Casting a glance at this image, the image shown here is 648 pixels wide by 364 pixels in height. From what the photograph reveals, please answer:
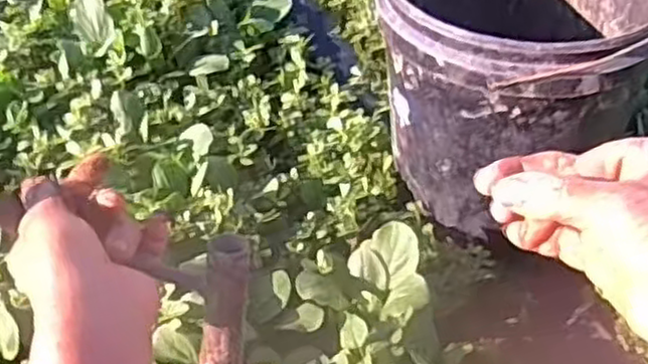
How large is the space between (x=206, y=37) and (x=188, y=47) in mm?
42

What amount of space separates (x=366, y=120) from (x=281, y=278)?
0.326 metres

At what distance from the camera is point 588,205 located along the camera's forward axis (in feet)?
1.018

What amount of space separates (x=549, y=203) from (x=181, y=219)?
2.075 ft

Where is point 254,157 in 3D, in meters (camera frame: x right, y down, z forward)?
(-0.095, -0.033, 1.018)

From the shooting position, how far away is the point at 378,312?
86.2 cm

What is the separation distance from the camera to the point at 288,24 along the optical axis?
130.0cm

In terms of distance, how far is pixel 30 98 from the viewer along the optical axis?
108.8 cm

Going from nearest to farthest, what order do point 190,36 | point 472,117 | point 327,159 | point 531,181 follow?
point 531,181 → point 472,117 → point 327,159 → point 190,36

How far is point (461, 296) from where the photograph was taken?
0.967 m

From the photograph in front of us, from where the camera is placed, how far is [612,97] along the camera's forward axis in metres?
0.798

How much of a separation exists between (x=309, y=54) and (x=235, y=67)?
0.419ft

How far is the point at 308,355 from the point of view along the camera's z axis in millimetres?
828

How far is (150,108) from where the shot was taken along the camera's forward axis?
1079 mm

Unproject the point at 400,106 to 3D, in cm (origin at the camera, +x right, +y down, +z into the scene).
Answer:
(9.4, -9.2, 90.5)

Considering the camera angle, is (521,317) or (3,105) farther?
(3,105)

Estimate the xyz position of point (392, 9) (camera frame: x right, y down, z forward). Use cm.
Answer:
(7.5, -18.8, 81.2)

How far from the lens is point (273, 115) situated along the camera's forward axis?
1.114m

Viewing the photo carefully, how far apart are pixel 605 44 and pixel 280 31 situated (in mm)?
672

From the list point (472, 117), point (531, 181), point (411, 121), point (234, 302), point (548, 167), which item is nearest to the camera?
point (531, 181)

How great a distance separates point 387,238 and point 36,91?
0.572m

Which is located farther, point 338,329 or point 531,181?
point 338,329

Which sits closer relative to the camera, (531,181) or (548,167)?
(531,181)
